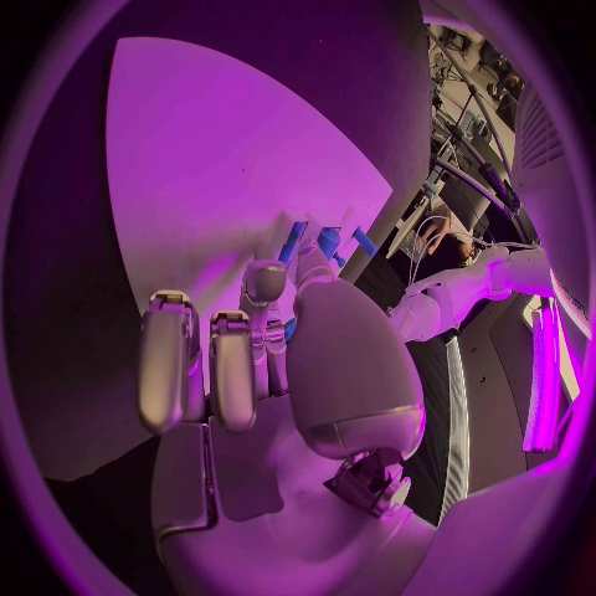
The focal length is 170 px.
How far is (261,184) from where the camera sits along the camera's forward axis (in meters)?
0.094

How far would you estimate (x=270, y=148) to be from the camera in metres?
0.081

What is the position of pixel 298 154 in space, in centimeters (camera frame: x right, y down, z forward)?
(0.3, -7.7, 9.7)

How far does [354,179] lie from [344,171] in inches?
1.10

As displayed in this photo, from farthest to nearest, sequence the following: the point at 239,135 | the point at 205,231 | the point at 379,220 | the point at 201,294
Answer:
the point at 379,220 > the point at 201,294 > the point at 205,231 > the point at 239,135

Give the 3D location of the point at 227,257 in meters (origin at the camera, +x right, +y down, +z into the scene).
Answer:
(-0.048, -0.024, 0.116)

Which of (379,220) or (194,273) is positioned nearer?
(194,273)

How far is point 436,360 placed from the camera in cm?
168.8

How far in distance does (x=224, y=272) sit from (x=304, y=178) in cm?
8.5

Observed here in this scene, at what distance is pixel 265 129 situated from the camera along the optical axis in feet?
0.234

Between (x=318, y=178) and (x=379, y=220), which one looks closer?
(x=318, y=178)

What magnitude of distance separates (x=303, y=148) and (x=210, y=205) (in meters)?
0.068

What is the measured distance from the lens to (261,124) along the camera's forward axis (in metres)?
0.068

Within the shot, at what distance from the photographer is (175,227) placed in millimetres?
73

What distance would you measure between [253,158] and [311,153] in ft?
0.152

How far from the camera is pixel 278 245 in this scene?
5.47 inches

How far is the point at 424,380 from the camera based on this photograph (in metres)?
1.361

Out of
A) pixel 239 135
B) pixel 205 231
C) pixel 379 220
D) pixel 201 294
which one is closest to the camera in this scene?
pixel 239 135

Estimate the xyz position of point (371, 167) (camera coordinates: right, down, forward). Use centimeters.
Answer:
(9.7, -12.9, 16.9)

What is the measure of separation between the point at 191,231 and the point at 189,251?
0.012m

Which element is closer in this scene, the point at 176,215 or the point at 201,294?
the point at 176,215

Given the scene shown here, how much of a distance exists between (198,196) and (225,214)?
0.021m

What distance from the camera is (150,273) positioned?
0.248ft
